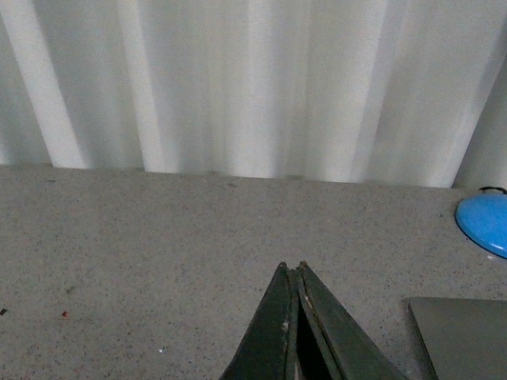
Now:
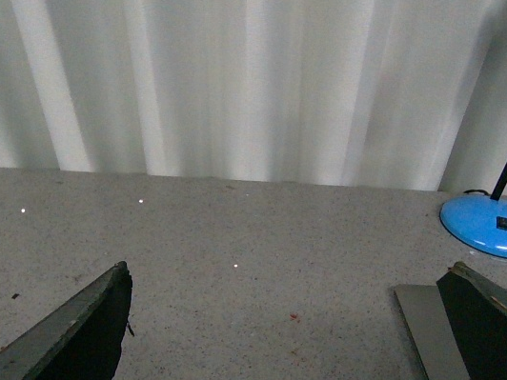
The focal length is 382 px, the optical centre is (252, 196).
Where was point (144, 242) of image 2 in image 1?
[141, 248]
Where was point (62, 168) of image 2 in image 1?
[54, 164]
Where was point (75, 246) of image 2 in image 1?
[68, 253]
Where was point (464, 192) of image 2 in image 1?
[480, 189]
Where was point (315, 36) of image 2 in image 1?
[324, 23]
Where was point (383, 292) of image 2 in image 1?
[397, 305]
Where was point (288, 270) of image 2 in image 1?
hidden
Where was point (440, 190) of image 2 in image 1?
[455, 186]
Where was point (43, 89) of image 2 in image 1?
[30, 81]
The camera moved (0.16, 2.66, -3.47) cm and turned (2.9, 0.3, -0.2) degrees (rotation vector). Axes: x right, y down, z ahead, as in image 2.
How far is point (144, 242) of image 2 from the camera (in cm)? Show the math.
Match in image 1: (141, 248)
Lens distortion: small
Corrected for the turn = (141, 248) rotated by (-2.9, -0.3, 0.2) degrees = (138, 268)
Shift in y = 268 − 242 = 26 px
Pixels from centre = 268 − 196 = 72 px
Depth = (focal length × move down − pixels from centre × move ahead) ÷ shift = (382 × 2.66 − 72 × (-3.47)) ÷ 26 = (1016.12 − (-249.84)) ÷ 26 = 1265.96 ÷ 26 = 48.7 cm
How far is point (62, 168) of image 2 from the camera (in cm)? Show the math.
Match in image 1: (54, 164)
Lens distortion: small
Corrected for the turn = (54, 164) rotated by (-2.9, -0.3, 0.2) degrees = (52, 183)
Shift in y = 183 − 168 = 15 px
Pixels from centre = 183 − 196 = -13 px
Depth = (focal length × move down − pixels from centre × move ahead) ÷ shift = (382 × 2.66 − (-13) × (-3.47)) ÷ 15 = (1016.12 − 45.11) ÷ 15 = 971.01 ÷ 15 = 64.7 cm
